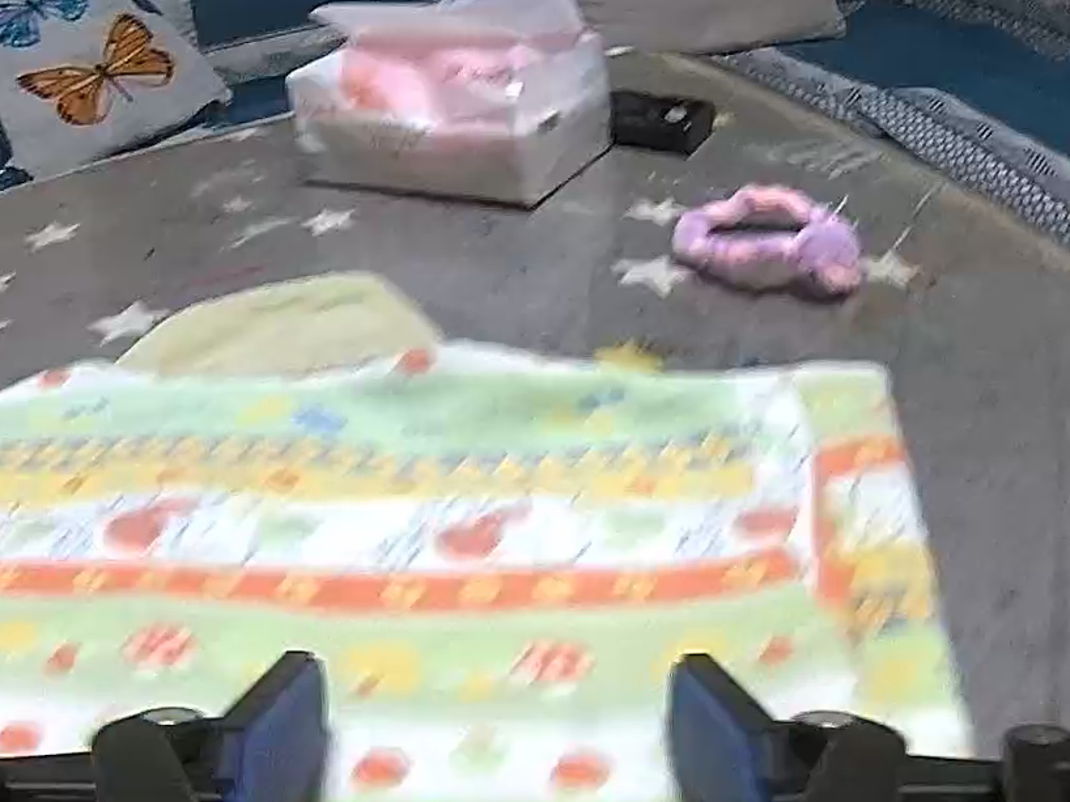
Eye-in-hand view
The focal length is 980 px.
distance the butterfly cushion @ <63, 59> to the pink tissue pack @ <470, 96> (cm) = 123.5
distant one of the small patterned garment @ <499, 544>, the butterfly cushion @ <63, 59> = butterfly cushion
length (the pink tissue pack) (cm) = 14.2
